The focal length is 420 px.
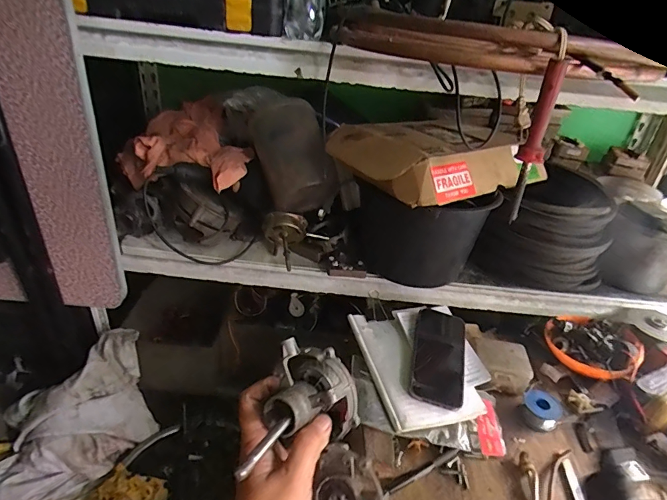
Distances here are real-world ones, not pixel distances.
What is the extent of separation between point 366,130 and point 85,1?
0.432 meters

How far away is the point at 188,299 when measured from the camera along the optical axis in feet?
3.444

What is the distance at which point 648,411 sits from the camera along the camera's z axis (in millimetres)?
611

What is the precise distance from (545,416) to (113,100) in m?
0.888

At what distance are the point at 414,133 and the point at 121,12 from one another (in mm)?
452

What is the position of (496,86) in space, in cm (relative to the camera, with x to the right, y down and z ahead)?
(23.2, -23.3, 59.9)

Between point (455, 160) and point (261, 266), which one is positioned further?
point (261, 266)

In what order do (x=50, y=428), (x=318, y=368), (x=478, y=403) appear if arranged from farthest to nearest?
(x=50, y=428) → (x=478, y=403) → (x=318, y=368)

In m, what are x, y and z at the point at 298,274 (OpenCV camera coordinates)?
(-0.064, 0.045, 0.782)

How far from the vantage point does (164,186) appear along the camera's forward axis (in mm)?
778

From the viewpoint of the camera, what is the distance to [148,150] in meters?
0.800

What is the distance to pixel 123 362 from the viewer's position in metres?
0.841

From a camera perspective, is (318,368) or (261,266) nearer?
(318,368)

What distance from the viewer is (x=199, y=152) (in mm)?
809

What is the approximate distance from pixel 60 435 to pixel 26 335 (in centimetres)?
21.3

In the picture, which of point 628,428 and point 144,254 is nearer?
point 628,428

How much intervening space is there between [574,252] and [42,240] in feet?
3.005

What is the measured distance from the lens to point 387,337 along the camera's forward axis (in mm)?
692

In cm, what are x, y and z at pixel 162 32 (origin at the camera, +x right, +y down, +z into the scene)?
(-23.8, -30.3, 58.5)

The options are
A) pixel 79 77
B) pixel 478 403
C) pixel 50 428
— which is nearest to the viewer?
pixel 79 77

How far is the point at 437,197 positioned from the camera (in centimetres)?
58.5

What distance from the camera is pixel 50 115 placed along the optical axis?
59.9 centimetres

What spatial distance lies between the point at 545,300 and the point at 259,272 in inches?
21.32
